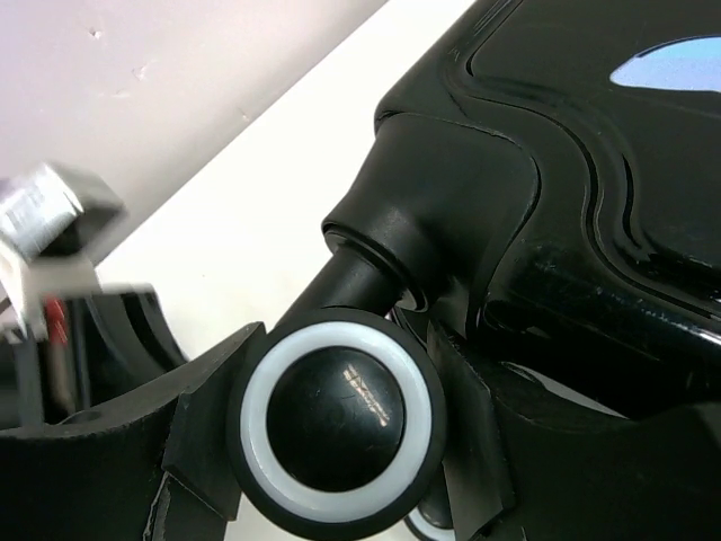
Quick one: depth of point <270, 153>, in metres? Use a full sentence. Point <270, 153> lies at roughly 0.583 metres from the camera.
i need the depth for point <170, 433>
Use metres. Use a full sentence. The distance from the camera to point <170, 433> is 0.075 metres.
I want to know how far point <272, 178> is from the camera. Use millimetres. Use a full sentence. From the viewpoint of this photo, point <272, 178> is 553 millimetres away.
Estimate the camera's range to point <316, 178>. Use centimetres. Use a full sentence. Point <316, 178> appears at a camera distance of 52.3 centimetres.
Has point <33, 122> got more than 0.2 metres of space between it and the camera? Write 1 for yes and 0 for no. 1
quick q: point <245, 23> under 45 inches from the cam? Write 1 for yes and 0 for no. 1
